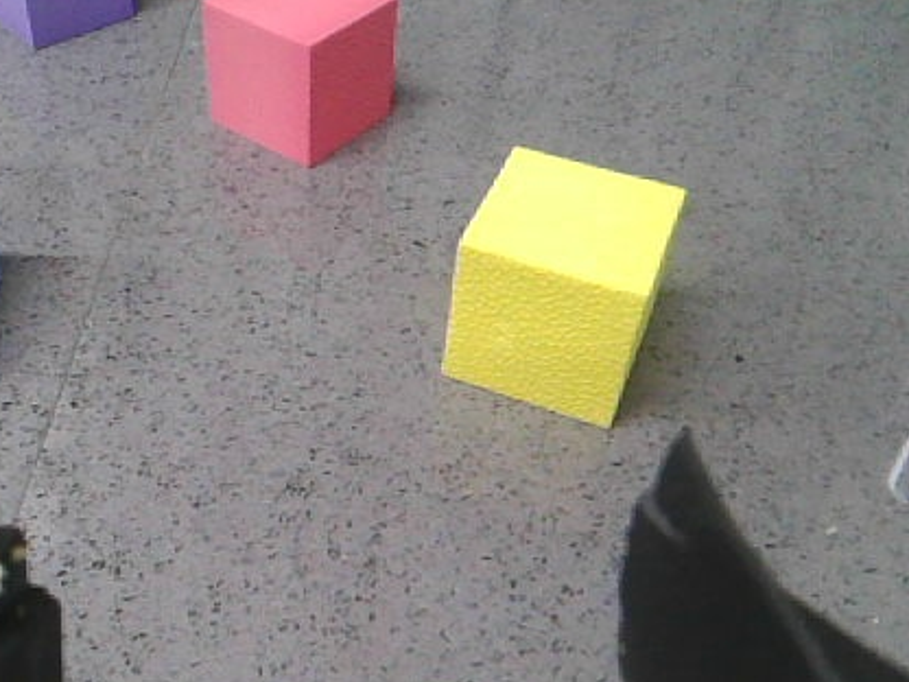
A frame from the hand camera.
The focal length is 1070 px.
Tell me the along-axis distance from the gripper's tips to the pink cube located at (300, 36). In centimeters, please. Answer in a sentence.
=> The axial distance from the jaws to the pink cube located at (300, 36) is 35.2 centimeters.
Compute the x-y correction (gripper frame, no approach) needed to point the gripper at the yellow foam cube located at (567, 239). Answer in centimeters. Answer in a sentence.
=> The in-plane displacement from the gripper axis to the yellow foam cube located at (567, 239) amounts to 7.6 centimeters to the right and 3.1 centimeters down.
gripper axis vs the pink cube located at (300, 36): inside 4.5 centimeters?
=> Yes.
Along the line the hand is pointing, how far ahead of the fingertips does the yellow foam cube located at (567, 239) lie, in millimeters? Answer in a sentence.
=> The remaining forward travel before the fingers are even with the yellow foam cube located at (567, 239) is 228 millimeters.
